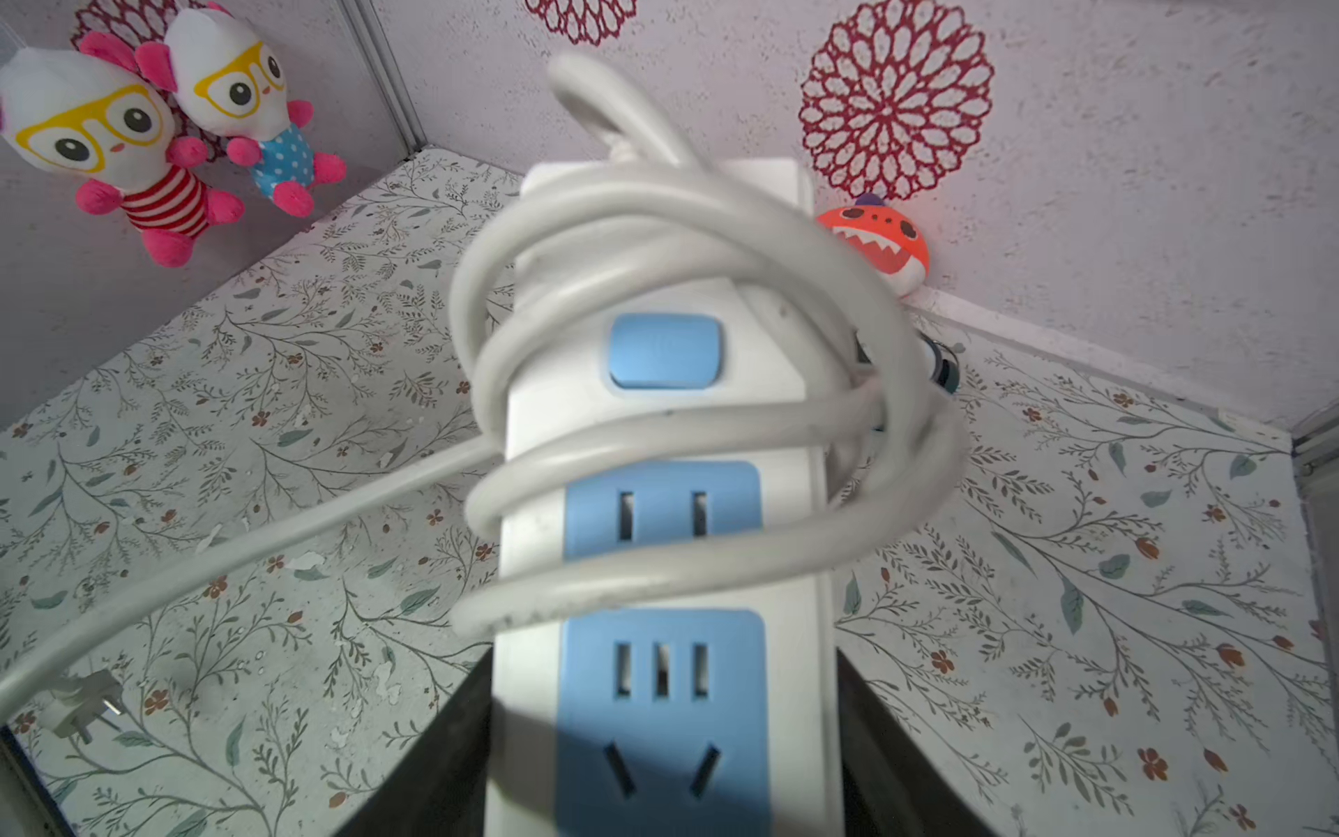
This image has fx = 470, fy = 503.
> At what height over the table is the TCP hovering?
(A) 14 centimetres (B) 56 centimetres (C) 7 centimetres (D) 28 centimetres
D
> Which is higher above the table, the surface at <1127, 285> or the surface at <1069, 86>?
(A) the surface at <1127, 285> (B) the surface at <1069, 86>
B
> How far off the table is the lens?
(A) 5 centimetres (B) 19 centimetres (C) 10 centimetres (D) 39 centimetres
D
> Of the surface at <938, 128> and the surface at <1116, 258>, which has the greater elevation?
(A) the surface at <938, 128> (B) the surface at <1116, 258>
A
